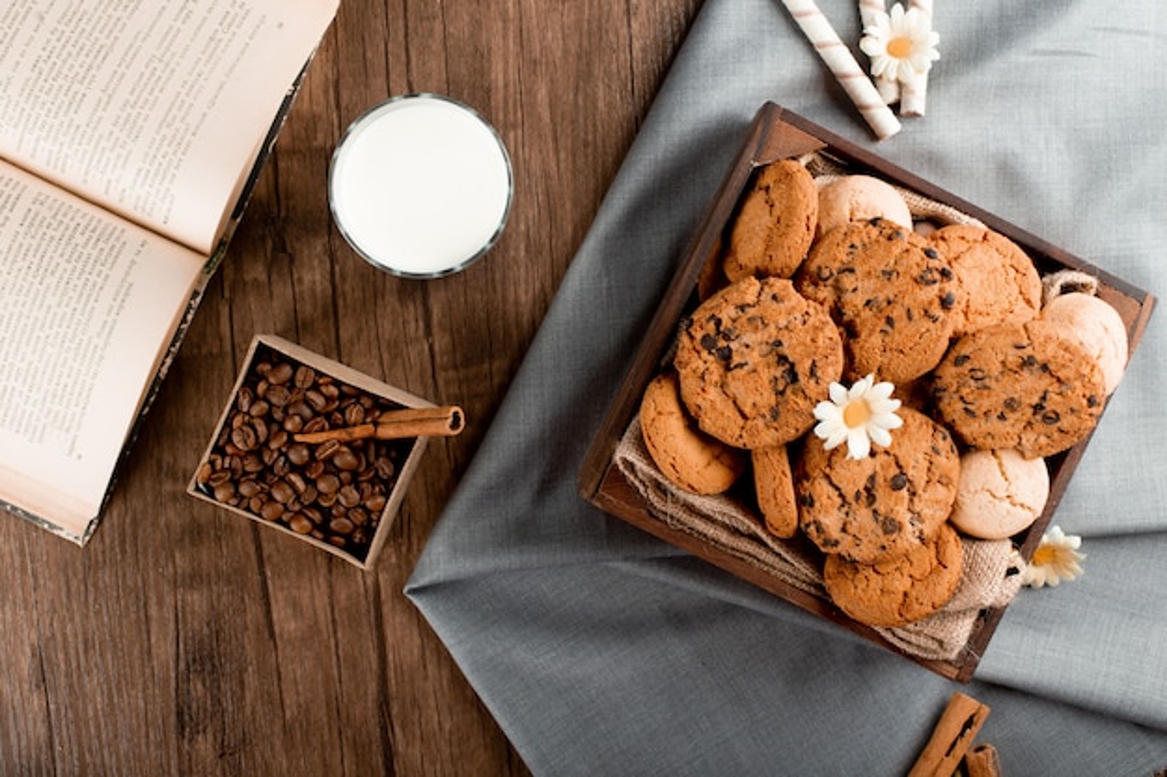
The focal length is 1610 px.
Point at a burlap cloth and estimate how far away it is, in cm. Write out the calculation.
Position in the image: (808, 563)
Endpoints: (614, 459), (1005, 604)
Span in the image = √((1005 - 614)² + (604 - 459)²) = 417 px
Physical span ≈ 17.5 cm
Distance = focal length × physical span / span in the image = 1610 × 17.5 / 417 = 67.6 cm
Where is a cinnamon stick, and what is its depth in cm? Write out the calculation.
Position in the image: (398, 425)
Endpoints: (295, 438), (465, 418)
Span in the image = √((465 - 295)² + (438 - 418)²) = 171 px
Physical span ≈ 7.4 cm
Distance = focal length × physical span / span in the image = 1610 × 7.4 / 171 = 69.7 cm
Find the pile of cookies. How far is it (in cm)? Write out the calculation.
Position in the image: (860, 336)
Endpoints: (688, 317), (1065, 448)
Span in the image = √((1065 - 688)² + (448 - 317)²) = 399 px
Physical span ≈ 15.9 cm
Distance = focal length × physical span / span in the image = 1610 × 15.9 / 399 = 64.2 cm
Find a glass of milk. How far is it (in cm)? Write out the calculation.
Position in the image: (420, 185)
Endpoints: (330, 166), (509, 205)
Span in the image = √((509 - 330)² + (205 - 166)²) = 183 px
Physical span ≈ 8.3 cm
Distance = focal length × physical span / span in the image = 1610 × 8.3 / 183 = 73.0 cm
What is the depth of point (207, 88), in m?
0.718
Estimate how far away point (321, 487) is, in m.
0.728
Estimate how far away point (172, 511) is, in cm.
77.5
